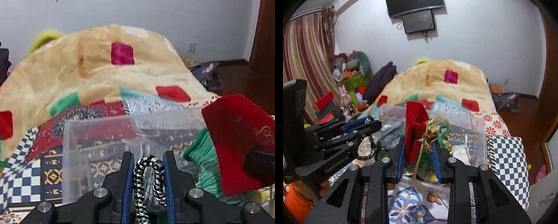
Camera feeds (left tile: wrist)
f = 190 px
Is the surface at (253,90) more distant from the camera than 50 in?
Yes

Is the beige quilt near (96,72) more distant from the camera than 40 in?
No

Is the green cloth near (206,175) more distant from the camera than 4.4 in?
Yes

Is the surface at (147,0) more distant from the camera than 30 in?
Yes

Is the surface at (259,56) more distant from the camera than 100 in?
No

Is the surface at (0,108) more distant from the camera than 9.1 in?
Yes

